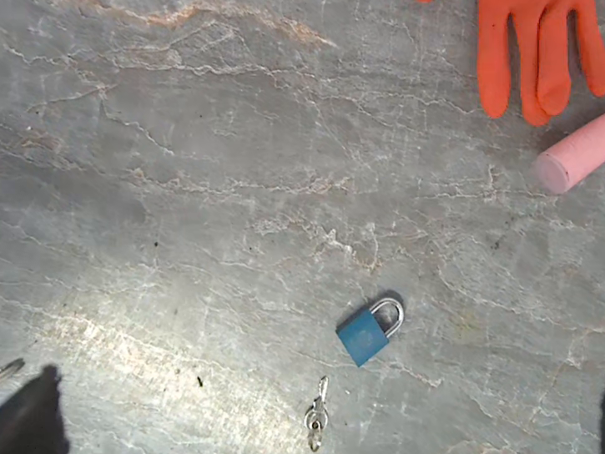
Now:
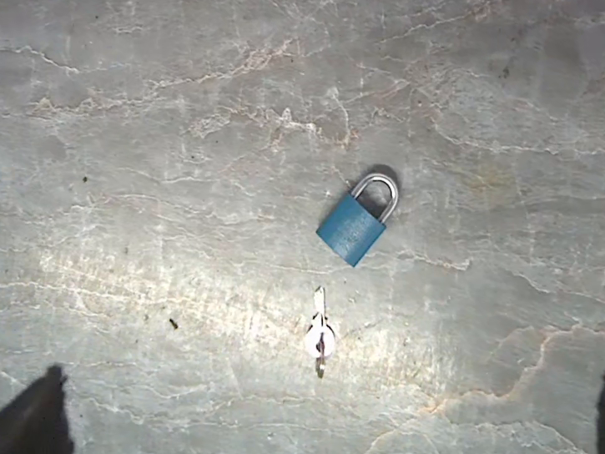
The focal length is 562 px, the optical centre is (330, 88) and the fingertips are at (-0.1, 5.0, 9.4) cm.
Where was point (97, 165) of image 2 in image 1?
[169, 235]
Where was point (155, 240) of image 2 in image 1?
[202, 308]
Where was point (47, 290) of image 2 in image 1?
[98, 330]
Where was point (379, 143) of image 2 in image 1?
[396, 274]
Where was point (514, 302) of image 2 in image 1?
[466, 419]
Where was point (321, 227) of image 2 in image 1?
[339, 329]
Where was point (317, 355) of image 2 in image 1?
[311, 431]
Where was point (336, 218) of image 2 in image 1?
[354, 325]
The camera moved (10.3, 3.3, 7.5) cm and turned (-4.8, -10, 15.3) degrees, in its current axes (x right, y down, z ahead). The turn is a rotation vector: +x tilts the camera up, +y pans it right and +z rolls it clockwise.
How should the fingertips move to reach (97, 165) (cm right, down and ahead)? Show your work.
Same point in image 1: (169, 235)
Lens distortion: small
Without the rotation = (169, 235) rotated by (4.8, 10, -15.3) degrees = (308, 205)
Shift in x = 308 - 97 = 211 px
Pixels from centre = 308 - 330 = -22 px
Depth = (focal length × move right - pixels from centre × move ahead) / shift = (562 × 10.3 - (-22) × 7.5) / 211 = (5788.6 - (-165)) / 211 = 5953.6 / 211 = 28.2 cm
Right of the camera ≈ -11.7 cm
Down from the camera ≈ 3.7 cm
Offset = (right, down, depth) - fingertips = (-11.7, 3.7, 28.2) - (-0.1, 5.0, 9.4) = (-11.6, -1.3, 18.8) cm
Between the fingers? no
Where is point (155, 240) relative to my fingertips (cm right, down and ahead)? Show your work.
Same point in image 1: (202, 308)
Lens distortion: small
Without the rotation = (202, 308) rotated by (4.8, 10, -15.3) degrees = (357, 265)
Shift in x = 357 - 155 = 202 px
Pixels from centre = 357 - 330 = 27 px
Depth = (focal length × move right - pixels from centre × move ahead) / shift = (562 × 10.3 - 27 × 7.5) / 202 = (5788.6 - 202.5) / 202 = 5586.1 / 202 = 27.7 cm
Right of the camera ≈ -8.6 cm
Down from the camera ≈ 7.1 cm
Offset = (right, down, depth) - fingertips = (-8.6, 7.1, 27.7) - (-0.1, 5.0, 9.4) = (-8.5, 2.1, 18.3) cm
Between the fingers? no
